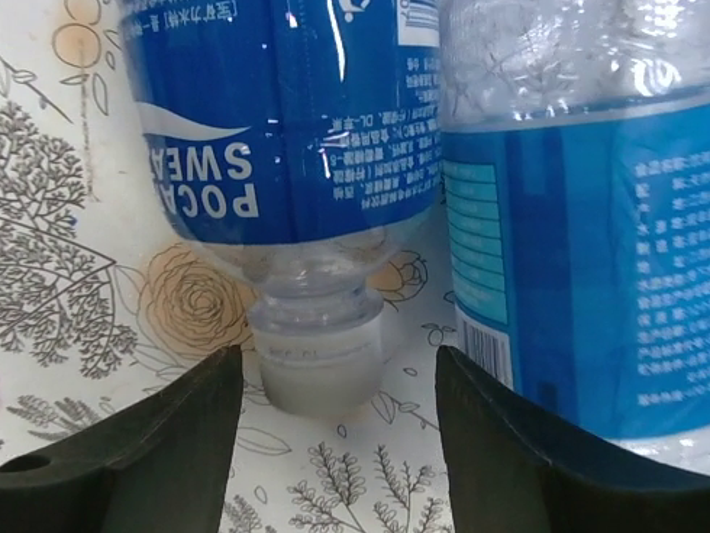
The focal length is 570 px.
Which would the camera see as farther away: the Pocari bottle at (300,107) or the floral table at (10,210)?
Between the Pocari bottle at (300,107) and the floral table at (10,210), the one lying at greater depth is the floral table.

What distance is the surface at (142,157) from the camera at? (Unit: centimeters)
Measured from the camera, the surface at (142,157) is 15.8 cm away.

Which is closer to where the photo was taken from, the surface at (163,465) or the surface at (422,348)?
For the surface at (163,465) versus the surface at (422,348), closer to the camera is the surface at (163,465).

Depth of the surface at (545,228) from the viewer? (Unit: centimeters)
The camera is separated from the surface at (545,228) by 10.6 cm.

Give me the range from the camera to the surface at (529,339). (Unit: centimeters)
The surface at (529,339) has a depth from the camera of 11.4 cm.

how far away is the surface at (128,36) from the camera in this shot
(Unit: centimeters)
In camera coordinates, the surface at (128,36) has a depth of 10.2 cm.

